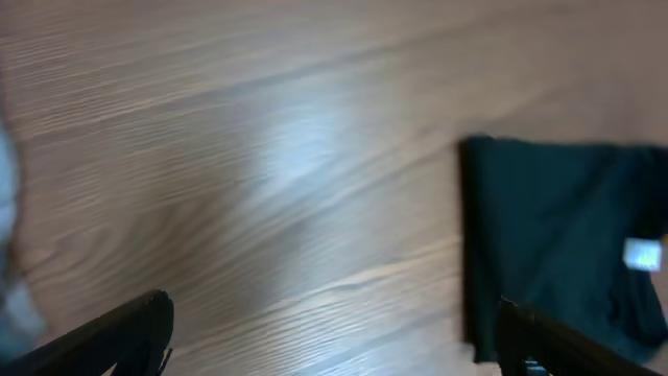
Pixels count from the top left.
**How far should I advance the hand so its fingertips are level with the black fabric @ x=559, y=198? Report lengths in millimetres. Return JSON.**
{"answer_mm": 273}

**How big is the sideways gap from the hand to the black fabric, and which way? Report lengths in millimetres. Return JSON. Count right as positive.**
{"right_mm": 259}

